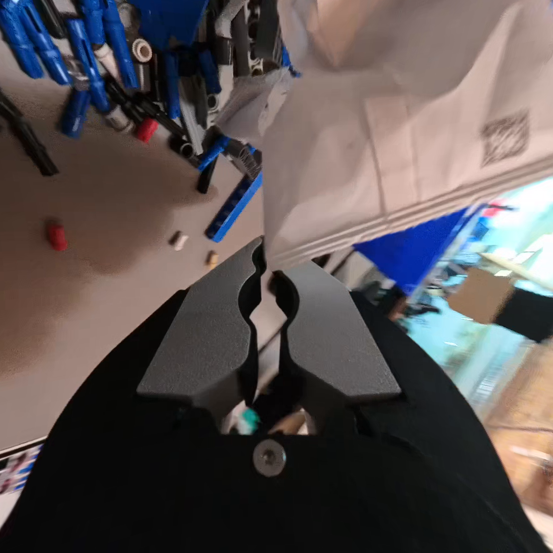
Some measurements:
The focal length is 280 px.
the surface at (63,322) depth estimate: 0.138 metres
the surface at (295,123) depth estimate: 0.076 metres
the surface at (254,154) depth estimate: 0.156 metres
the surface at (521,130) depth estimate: 0.071 metres
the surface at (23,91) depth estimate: 0.079 metres
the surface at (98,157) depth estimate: 0.104 metres
